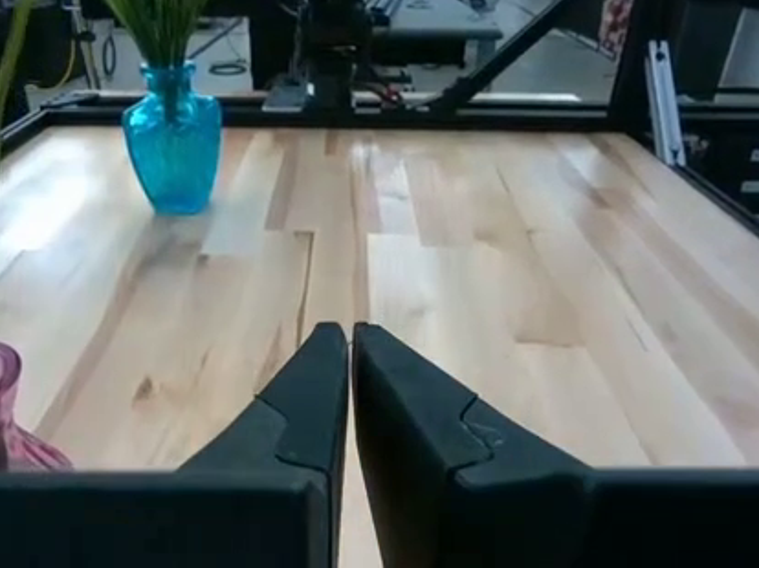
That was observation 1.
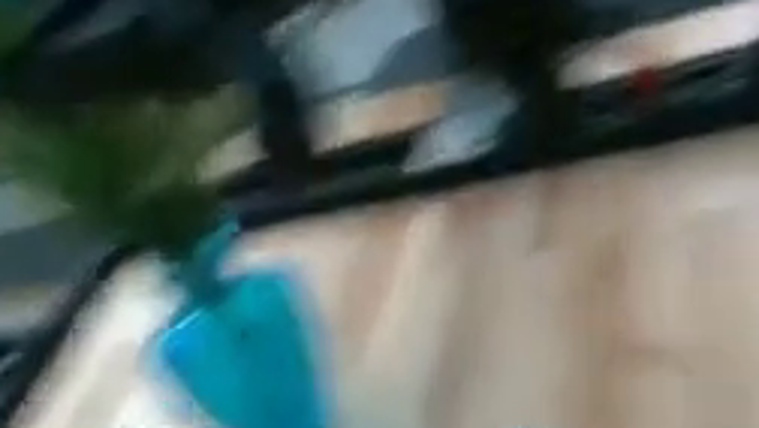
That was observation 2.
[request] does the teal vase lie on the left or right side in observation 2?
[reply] left
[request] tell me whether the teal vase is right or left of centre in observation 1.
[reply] left
